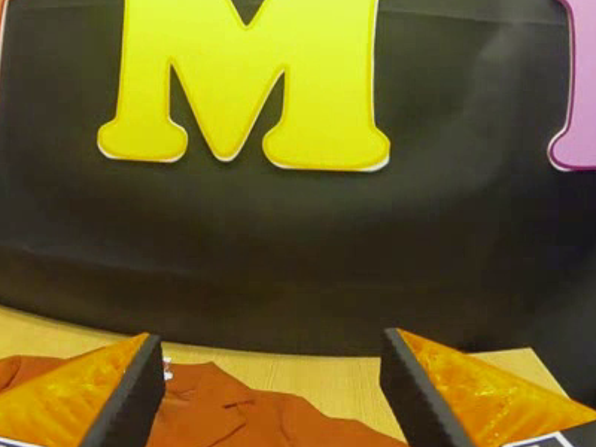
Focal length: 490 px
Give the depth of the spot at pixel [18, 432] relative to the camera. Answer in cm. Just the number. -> 8.1
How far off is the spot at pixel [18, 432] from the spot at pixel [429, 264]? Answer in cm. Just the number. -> 60.8
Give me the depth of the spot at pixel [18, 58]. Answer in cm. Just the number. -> 54.0
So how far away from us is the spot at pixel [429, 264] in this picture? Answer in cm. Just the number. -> 64.1
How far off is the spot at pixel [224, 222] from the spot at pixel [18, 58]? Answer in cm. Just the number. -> 38.5
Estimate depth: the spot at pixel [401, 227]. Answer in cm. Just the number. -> 61.2
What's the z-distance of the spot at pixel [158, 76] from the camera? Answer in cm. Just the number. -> 54.7
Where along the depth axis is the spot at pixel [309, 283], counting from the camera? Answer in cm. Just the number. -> 65.4
